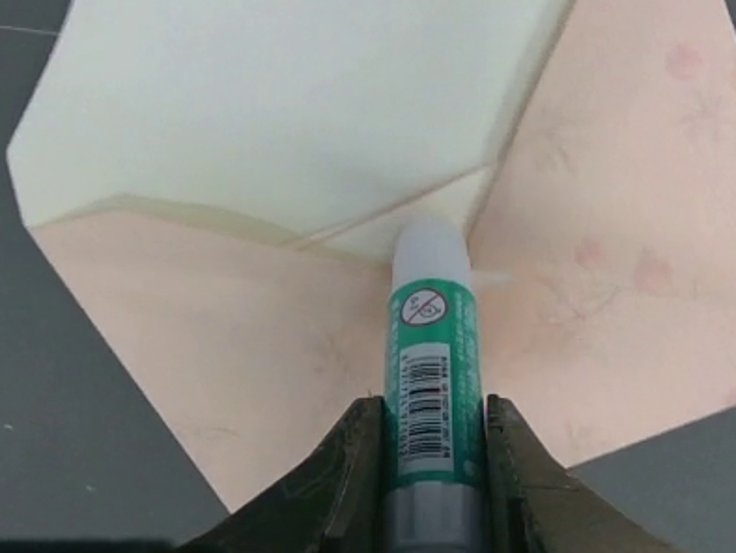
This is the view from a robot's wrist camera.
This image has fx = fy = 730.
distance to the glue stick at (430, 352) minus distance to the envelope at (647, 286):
-35 mm
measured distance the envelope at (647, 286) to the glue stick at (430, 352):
65 mm
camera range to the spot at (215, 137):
175 mm
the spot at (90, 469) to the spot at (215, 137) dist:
102 mm
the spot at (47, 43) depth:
177 mm
